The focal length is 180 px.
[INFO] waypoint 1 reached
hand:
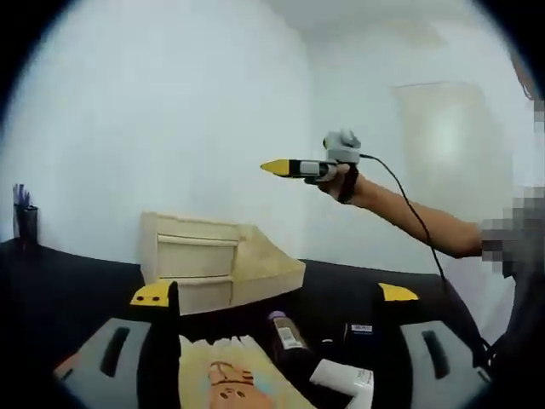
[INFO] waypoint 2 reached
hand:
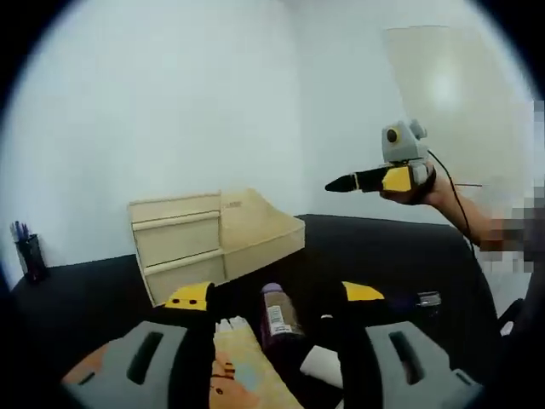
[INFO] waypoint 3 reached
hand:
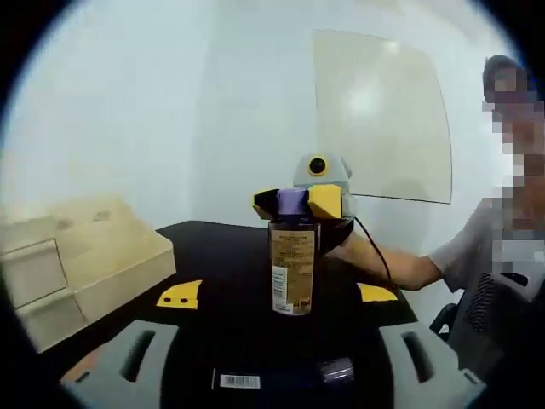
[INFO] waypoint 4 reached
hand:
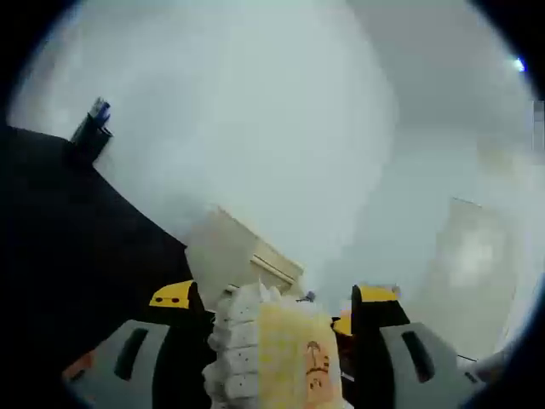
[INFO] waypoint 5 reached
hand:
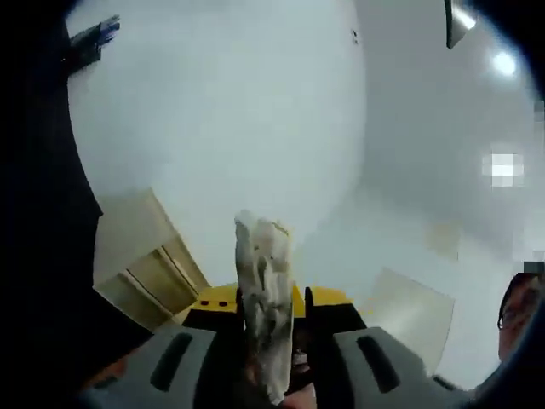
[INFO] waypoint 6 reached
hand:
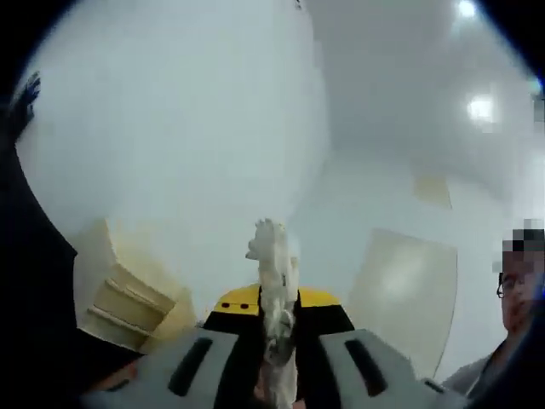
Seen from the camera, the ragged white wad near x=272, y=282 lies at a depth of 3 inches.
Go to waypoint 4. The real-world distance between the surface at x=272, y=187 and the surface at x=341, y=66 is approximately 29 inches.
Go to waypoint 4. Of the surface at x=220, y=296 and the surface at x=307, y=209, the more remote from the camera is the surface at x=307, y=209.
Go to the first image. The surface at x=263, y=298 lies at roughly 13 inches from the camera.
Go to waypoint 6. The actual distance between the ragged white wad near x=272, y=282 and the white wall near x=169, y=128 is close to 20 inches.
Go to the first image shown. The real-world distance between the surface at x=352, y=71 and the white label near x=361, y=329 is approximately 49 inches.
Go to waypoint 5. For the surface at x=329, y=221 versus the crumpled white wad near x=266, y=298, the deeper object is the surface at x=329, y=221.
